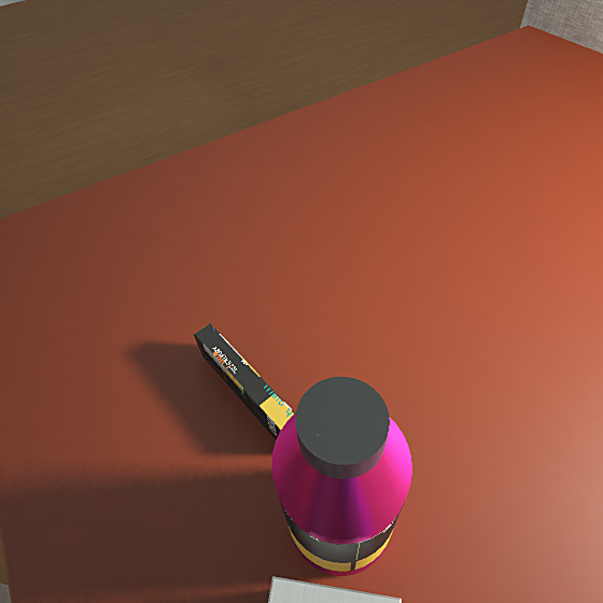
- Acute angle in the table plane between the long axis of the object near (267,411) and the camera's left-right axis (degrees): 49
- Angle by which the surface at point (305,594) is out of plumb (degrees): 90
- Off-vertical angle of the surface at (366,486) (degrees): 29
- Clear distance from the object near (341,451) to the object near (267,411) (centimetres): 1.7
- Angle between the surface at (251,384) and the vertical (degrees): 90
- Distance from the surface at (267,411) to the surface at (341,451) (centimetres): 11.8
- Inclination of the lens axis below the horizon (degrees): 51
